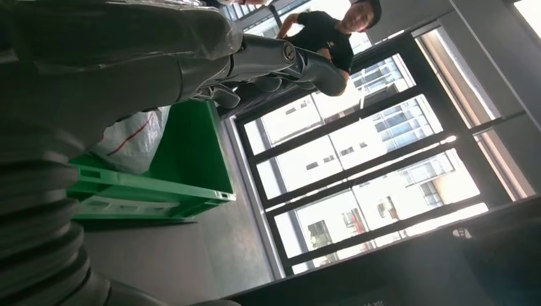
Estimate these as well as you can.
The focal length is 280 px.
Input: Could you estimate how far point (339, 39) is from the camera? Answer in a sentence.
Output: Relative to the camera, point (339, 39) sits at a depth of 6.4 ft.
Input: If I'm looking through this camera, how far away is point (197, 107)? Answer in a sentence.
Output: The photo places point (197, 107) at a depth of 2.0 ft.
